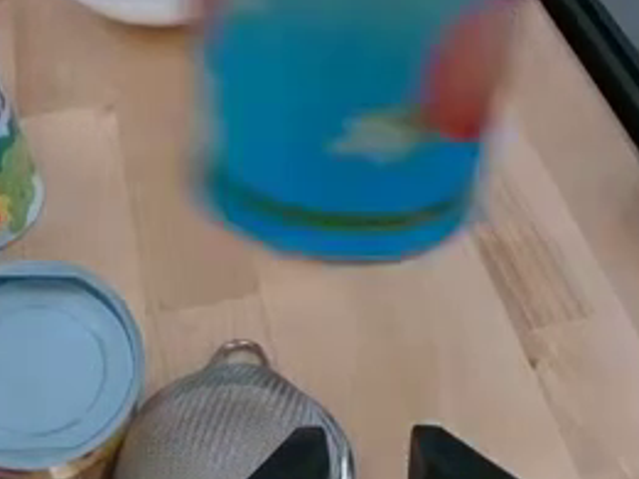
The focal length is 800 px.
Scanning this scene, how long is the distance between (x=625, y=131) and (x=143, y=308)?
247 millimetres

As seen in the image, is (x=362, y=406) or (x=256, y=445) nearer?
(x=256, y=445)

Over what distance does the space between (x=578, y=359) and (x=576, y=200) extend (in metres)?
0.085

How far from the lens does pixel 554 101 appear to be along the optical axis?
0.404m

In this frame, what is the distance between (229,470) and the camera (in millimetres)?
231

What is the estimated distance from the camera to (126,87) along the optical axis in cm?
40.7

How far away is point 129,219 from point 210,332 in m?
0.072

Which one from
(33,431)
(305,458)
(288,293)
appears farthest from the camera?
(288,293)

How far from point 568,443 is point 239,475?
0.126m

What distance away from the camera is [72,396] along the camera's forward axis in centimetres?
23.1

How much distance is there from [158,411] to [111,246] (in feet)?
0.366

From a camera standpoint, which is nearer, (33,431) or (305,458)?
(305,458)

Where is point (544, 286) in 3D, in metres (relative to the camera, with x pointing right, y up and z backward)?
(0.092, -0.020, -0.331)

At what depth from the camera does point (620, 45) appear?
0.425 m

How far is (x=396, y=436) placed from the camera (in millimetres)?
285

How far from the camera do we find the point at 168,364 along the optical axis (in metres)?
0.303

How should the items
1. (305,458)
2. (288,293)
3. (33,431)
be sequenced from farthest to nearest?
1. (288,293)
2. (33,431)
3. (305,458)

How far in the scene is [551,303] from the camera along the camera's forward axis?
326mm

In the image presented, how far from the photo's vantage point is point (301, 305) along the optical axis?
32.2 centimetres

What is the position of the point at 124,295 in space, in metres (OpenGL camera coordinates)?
(-0.080, -0.023, -0.323)

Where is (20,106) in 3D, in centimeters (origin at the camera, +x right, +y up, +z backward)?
(-14.9, 6.6, -39.8)

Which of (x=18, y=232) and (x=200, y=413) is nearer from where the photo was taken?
(x=200, y=413)

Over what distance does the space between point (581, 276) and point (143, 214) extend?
0.189 meters
